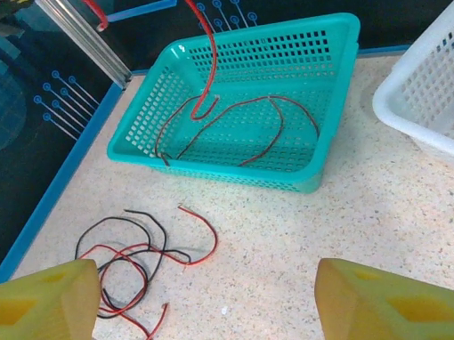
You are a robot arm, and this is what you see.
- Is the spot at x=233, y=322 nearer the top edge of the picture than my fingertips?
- No.
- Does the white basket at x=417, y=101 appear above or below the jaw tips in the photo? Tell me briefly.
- In the photo, the white basket at x=417, y=101 is above the jaw tips.
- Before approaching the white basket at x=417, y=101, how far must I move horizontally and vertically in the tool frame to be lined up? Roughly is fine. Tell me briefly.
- Shift 24 cm right and 5 cm down.
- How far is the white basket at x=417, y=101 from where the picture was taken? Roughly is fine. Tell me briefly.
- Roughly 39 cm.
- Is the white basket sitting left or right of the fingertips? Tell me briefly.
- Right, as far as I can tell.
